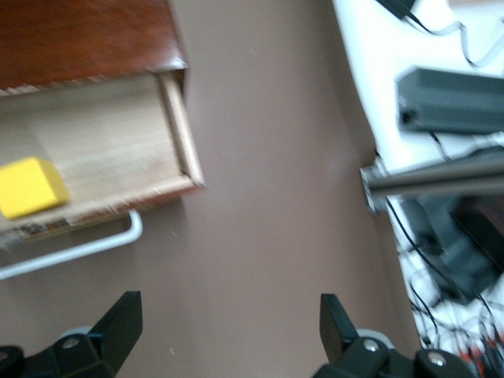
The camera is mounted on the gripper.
Q1. How far do I shift left or right to line up with the block located at (30, 188)?
A1. Left by 0.216 m

Q2. From the tips of the fingers, how far forward along the approach axis is the tray located at (110, 142)?
A2. Approx. 0.219 m

Q3. Does the handle located at (79, 250) lie closer than 0.16 m to the tips of the claw?
A3. No

Q4. Say whether the arm needs to shift left or right to align with the tray located at (110, 142).
A4. Left

Q5. Along the gripper's pointing direction, how far is the fingertip plane from the block located at (30, 188)?
A5. Approx. 0.152 m

